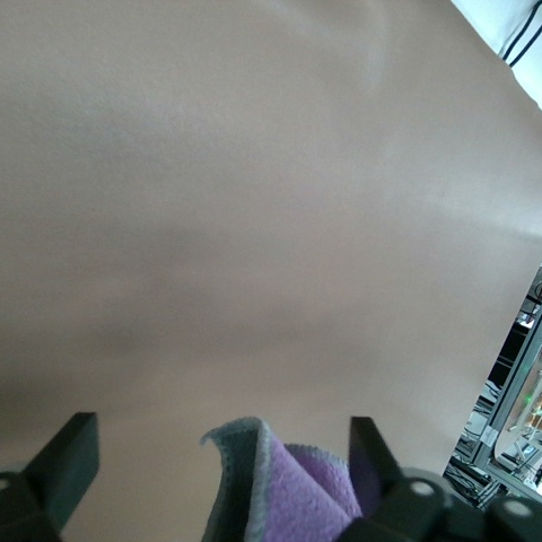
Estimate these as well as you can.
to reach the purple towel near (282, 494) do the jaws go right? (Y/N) Y
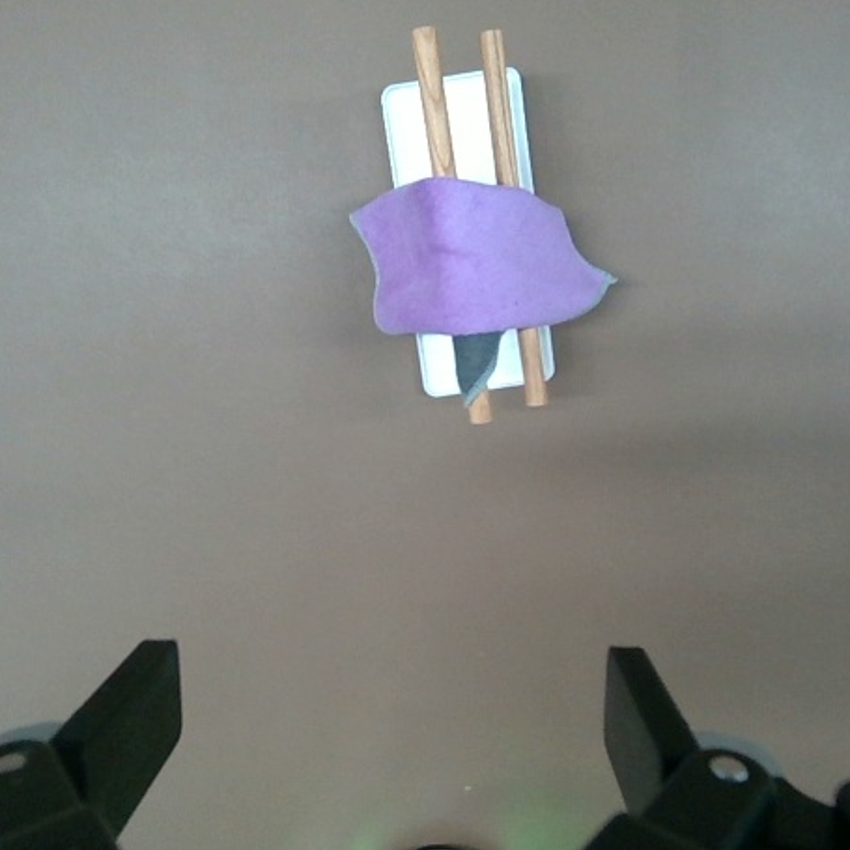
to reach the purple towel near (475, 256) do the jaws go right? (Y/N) Y
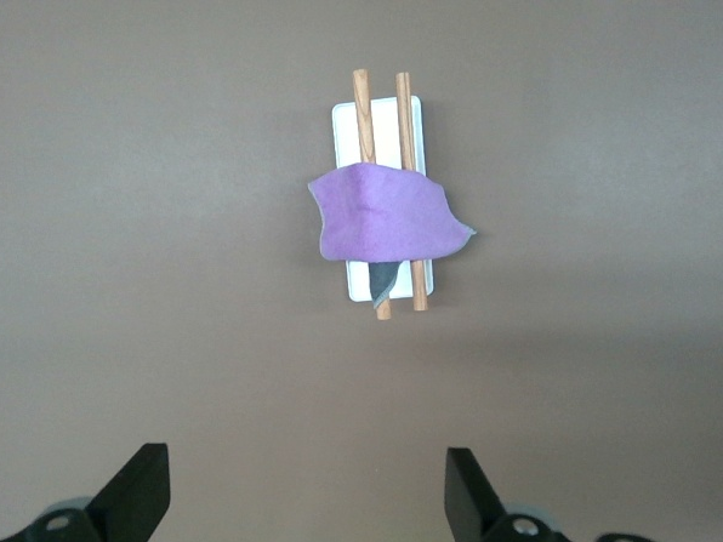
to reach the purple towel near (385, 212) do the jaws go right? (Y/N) Y
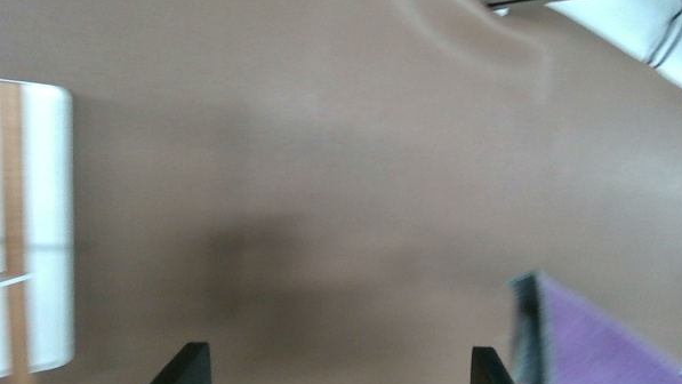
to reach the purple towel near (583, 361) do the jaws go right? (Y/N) Y
